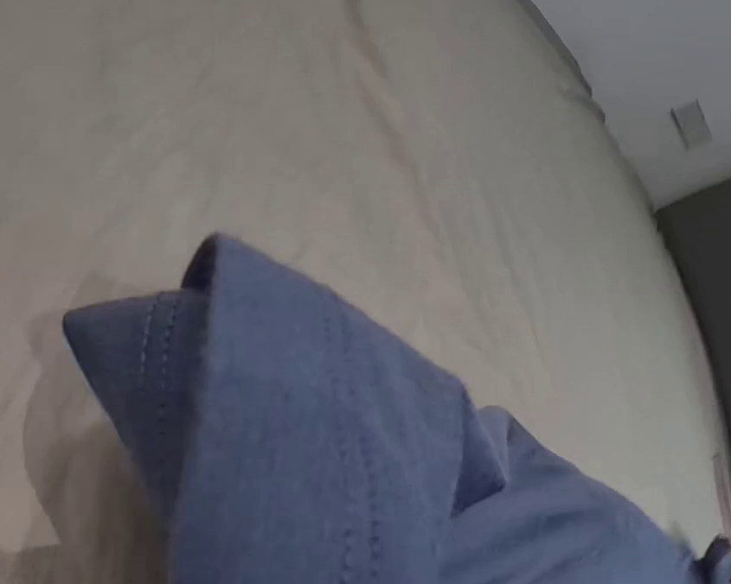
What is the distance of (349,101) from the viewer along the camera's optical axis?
0.643 ft

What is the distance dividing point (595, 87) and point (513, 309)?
1.352 metres

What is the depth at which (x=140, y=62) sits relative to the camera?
0.123 metres

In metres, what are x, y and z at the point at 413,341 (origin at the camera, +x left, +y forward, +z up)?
(-0.017, 0.169, -0.017)

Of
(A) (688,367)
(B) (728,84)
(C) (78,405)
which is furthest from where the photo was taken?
(B) (728,84)

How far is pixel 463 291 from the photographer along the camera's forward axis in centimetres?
21.0

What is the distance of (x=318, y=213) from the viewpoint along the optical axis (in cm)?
15.6

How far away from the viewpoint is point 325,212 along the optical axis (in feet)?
0.523

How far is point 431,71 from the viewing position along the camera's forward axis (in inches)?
11.21

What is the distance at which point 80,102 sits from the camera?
104mm

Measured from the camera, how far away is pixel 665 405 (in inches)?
20.74

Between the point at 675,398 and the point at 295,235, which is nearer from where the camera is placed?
the point at 295,235

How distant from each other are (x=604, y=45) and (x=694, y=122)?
407mm

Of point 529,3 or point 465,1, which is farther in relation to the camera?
point 529,3

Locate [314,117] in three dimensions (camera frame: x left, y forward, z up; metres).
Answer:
(0.018, 0.174, 0.065)

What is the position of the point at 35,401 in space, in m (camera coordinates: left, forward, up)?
(0.062, 0.077, -0.019)

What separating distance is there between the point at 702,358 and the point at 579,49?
2.962 ft

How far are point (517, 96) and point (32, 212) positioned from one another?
17.97 inches

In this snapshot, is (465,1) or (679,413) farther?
(679,413)

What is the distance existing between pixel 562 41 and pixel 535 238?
1.183 metres

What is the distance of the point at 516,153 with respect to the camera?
35.8 centimetres

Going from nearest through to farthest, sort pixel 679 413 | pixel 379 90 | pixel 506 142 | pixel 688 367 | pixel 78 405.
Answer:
pixel 78 405 → pixel 379 90 → pixel 506 142 → pixel 679 413 → pixel 688 367

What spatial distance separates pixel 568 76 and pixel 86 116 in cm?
108.0
